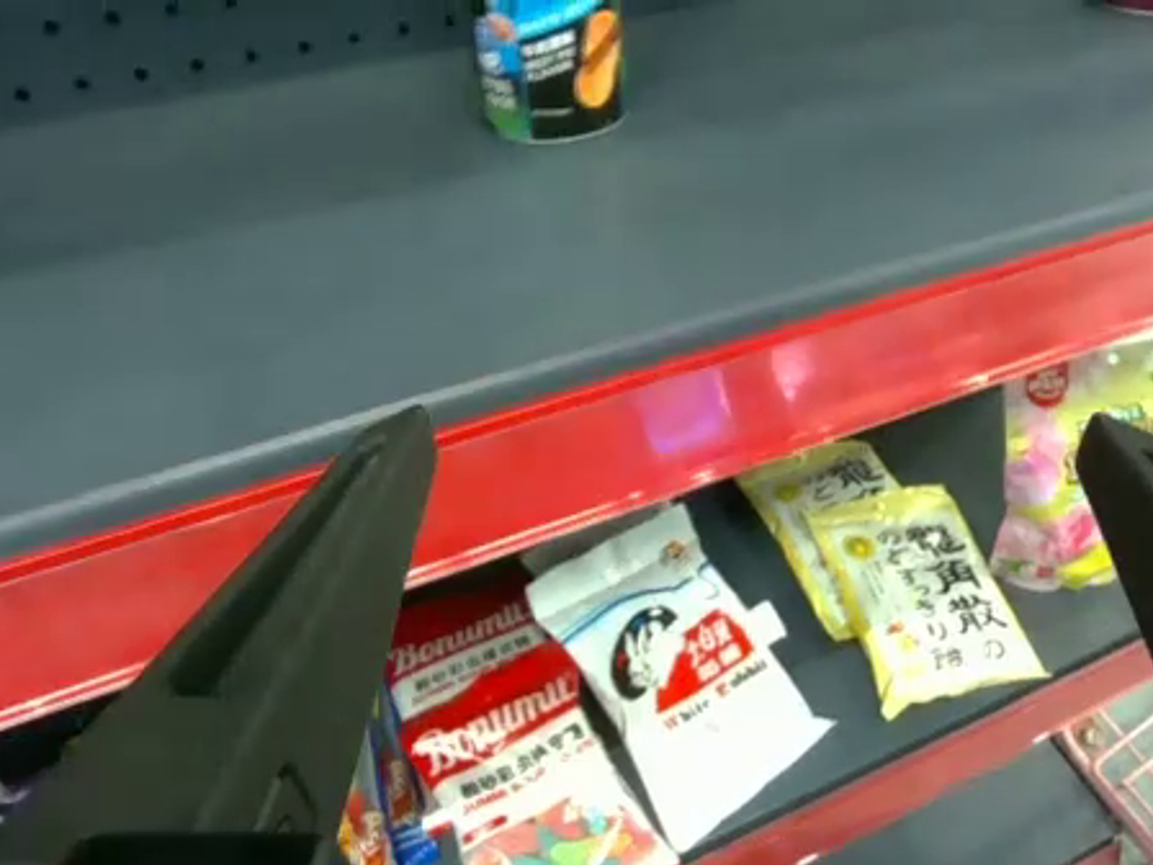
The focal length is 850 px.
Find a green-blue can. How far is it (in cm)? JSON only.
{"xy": [552, 63], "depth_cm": 33.7}
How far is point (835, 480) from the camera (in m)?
0.755
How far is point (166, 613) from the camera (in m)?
0.218
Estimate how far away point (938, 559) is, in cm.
68.7
